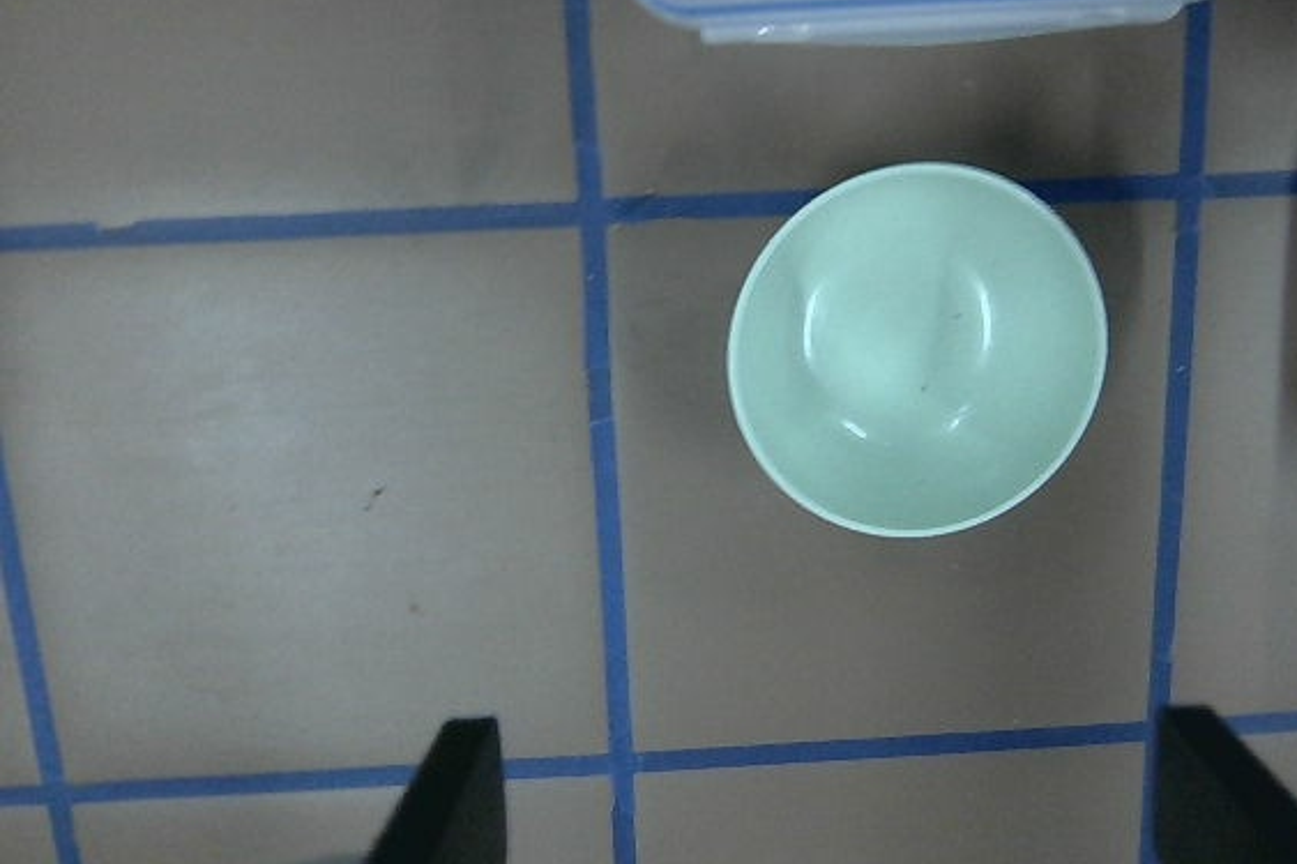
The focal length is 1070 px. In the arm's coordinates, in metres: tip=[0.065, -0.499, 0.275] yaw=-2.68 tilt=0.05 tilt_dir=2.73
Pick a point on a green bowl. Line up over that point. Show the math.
Green bowl: at (918, 337)
Spot straight below the gripper: (754, 412)
Error right in the image: about 0.068 m
Error up in the image: about 0.020 m
Image right, in the arm's axes = (cos(yaw), sin(yaw)) = (cos(-2.68), sin(-2.68)) = (-0.895, -0.445)
Image up, in the arm's axes = (-sin(yaw), cos(yaw)) = (0.445, -0.895)
Move = error right * image right + error up * image up = 0.068 * (-0.895, -0.445) + 0.020 * (0.445, -0.895) = (-0.052, -0.048) m
Goal = tip + move = (0.065, -0.499) + (-0.052, -0.048) = (0.013, -0.547) m
Length of the move = sqrt((-0.052)^2 + (-0.048)^2) = 0.071 m
Lined up already (within 0.02 m)? 0.071 >= 0.02, so no
